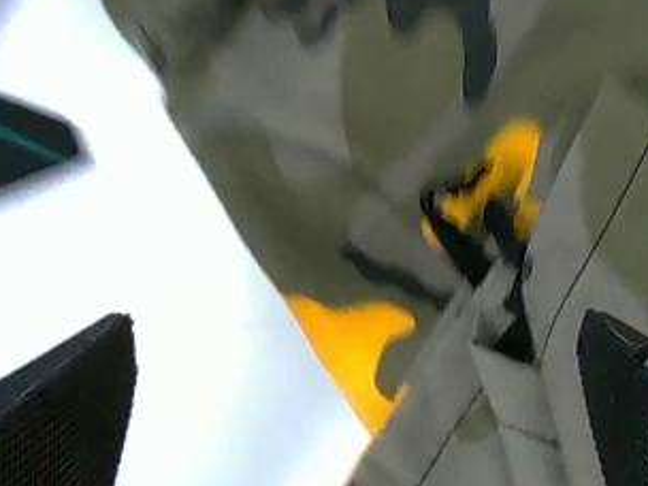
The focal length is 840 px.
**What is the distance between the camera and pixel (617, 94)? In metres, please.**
0.267 meters

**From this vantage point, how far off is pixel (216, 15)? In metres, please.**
0.357 meters

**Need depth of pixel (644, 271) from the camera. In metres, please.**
0.255 meters

